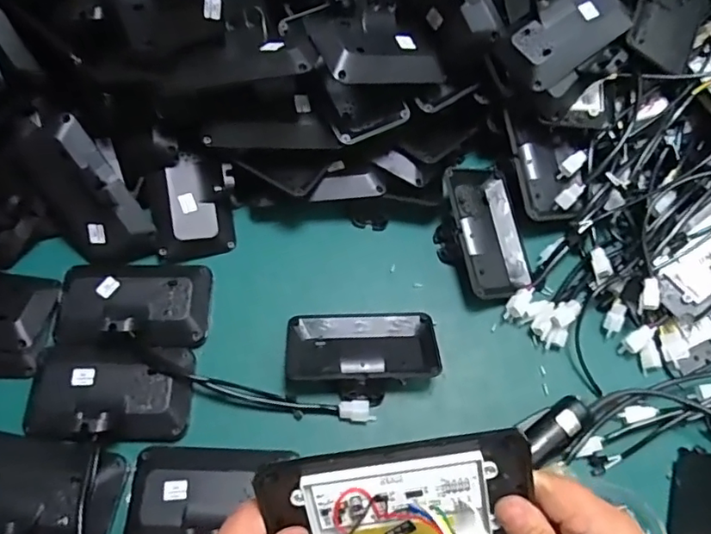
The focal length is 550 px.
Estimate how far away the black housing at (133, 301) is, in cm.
58.1
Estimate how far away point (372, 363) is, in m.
0.555
